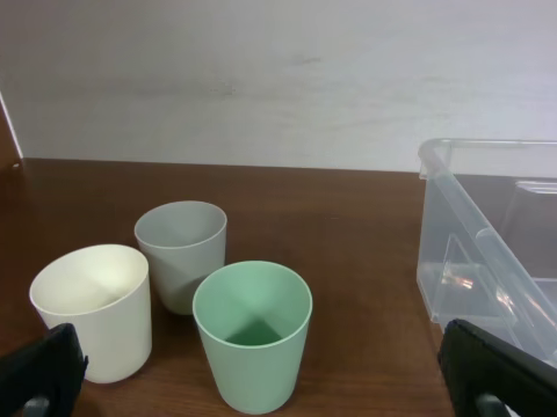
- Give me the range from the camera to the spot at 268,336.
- 297 millimeters
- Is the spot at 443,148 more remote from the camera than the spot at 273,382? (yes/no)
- yes
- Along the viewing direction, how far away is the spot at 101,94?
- 616 millimeters
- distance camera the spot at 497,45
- 523 millimeters
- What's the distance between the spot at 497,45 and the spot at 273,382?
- 534 millimeters
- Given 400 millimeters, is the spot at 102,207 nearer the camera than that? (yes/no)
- no
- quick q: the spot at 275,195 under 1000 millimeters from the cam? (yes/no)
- yes
